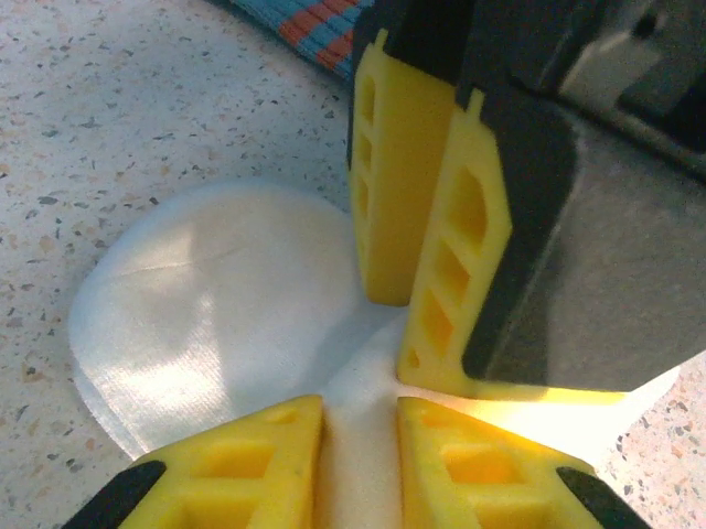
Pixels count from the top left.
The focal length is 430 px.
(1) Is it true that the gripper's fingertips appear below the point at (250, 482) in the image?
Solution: no
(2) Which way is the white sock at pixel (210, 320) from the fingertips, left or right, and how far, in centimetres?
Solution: left by 3.6 centimetres
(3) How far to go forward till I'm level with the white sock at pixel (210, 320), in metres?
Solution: 0.019 metres
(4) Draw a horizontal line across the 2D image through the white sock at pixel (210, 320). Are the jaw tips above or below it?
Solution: below
